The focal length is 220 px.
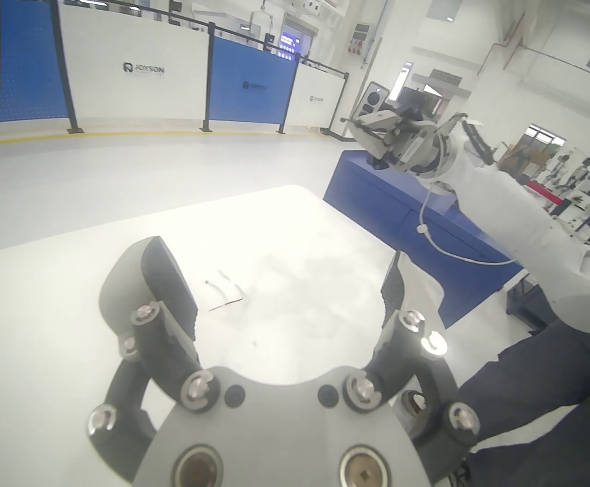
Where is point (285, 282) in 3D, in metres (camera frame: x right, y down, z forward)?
(-0.002, 0.081, 0.467)

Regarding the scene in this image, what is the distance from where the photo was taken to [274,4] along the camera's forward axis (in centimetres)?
377.3

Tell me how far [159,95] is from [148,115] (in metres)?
0.266

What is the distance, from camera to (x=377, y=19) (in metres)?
3.387

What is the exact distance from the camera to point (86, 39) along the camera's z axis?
174.9cm

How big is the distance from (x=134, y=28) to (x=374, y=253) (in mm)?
3017

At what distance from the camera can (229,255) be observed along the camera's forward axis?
482 millimetres

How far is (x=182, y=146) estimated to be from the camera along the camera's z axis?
247.9 centimetres

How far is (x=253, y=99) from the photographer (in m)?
3.183

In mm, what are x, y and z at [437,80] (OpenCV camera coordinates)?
(3546, -3835, 4880)

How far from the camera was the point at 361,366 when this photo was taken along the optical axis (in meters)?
0.364

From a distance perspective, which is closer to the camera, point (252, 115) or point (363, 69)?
point (252, 115)

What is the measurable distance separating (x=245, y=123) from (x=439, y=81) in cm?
482.2

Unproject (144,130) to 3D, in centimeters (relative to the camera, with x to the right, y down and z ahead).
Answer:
(-168.7, -133.3, 253.0)

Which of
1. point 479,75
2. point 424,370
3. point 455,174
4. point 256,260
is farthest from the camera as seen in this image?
point 479,75

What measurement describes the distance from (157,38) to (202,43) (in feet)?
1.607

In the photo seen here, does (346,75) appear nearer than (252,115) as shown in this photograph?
No

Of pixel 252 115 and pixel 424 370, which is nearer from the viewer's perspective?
pixel 424 370

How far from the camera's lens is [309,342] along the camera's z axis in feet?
1.231

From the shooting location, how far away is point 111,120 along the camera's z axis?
2321 mm

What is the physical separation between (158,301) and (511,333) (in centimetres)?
231.9

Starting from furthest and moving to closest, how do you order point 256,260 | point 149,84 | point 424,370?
point 149,84, point 256,260, point 424,370

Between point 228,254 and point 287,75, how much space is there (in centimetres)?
382.2
